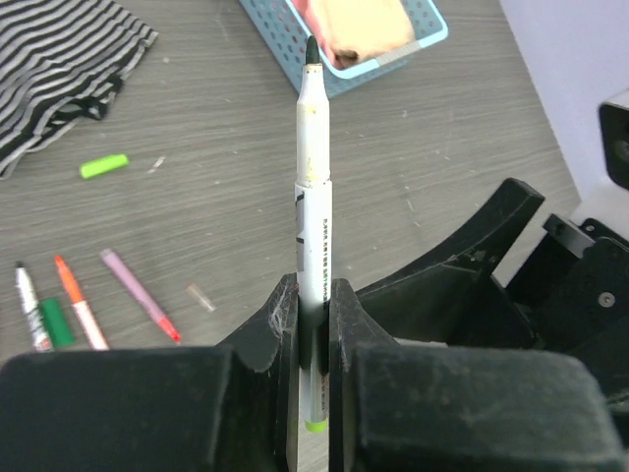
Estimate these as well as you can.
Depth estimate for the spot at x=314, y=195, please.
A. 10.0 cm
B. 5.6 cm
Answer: A. 10.0 cm
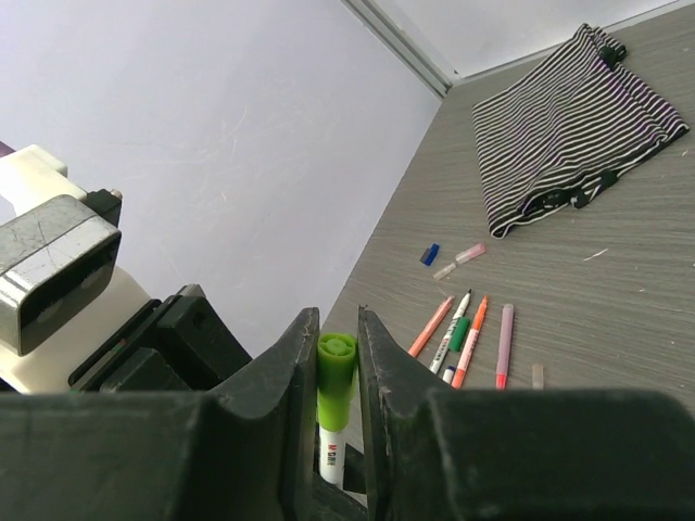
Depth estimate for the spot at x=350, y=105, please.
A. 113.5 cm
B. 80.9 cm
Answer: B. 80.9 cm
